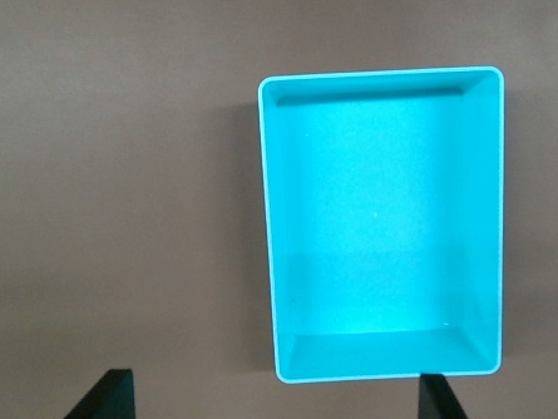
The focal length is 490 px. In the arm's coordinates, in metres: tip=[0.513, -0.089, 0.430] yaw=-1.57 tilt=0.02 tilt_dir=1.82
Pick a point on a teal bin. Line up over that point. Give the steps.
Teal bin: at (383, 159)
Spot straight below the gripper: (307, 212)
Gap right in the image ≈ 0.090 m
Gap up in the image ≈ 0.061 m
Image right, in the arm's axes = (cos(yaw), sin(yaw)) = (cos(-1.57), sin(-1.57)) = (0.001, -1.000)
Image up, in the arm's axes = (-sin(yaw), cos(yaw)) = (1.000, 0.001)
Move = gap right × image right + gap up × image up = 0.090 × (0.001, -1.000) + 0.061 × (1.000, 0.001) = (0.061, -0.090) m
Goal = tip + move = (0.513, -0.089) + (0.061, -0.090) = (0.574, -0.179) m
Distance to move = √(0.061² + (-0.090)²) = 0.109 m
Already lined up (within 0.02 m)? 0.109 ≥ 0.02, so no
